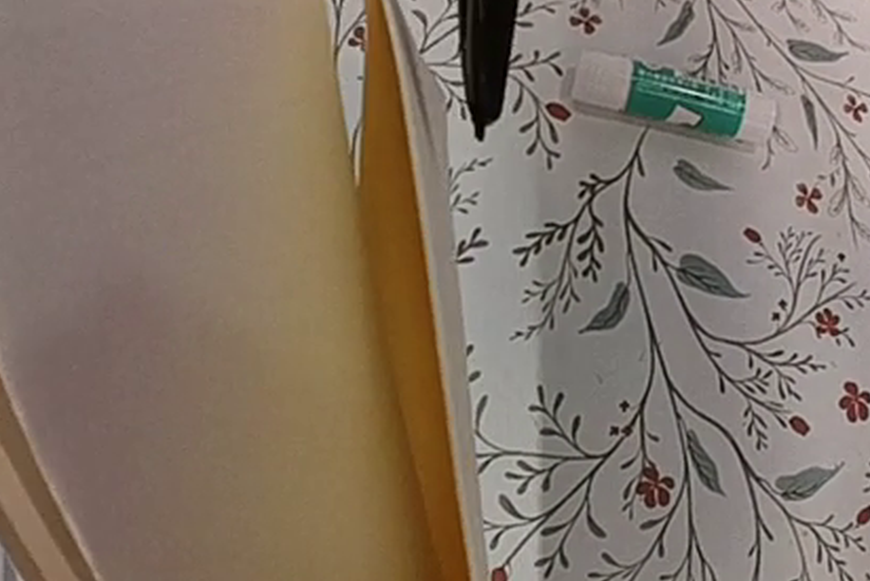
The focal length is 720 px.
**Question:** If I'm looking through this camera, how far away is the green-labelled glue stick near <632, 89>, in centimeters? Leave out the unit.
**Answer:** 29.0

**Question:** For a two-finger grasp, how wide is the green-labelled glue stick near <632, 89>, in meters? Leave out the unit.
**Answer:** 0.024

